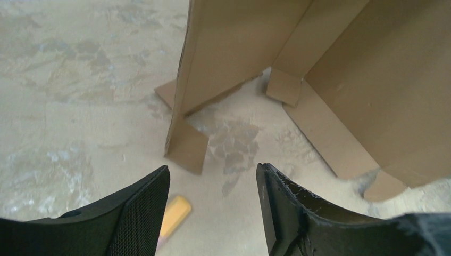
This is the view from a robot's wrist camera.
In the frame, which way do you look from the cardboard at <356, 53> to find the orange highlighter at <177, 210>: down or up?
down

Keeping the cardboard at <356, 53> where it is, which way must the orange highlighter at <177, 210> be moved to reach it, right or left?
right

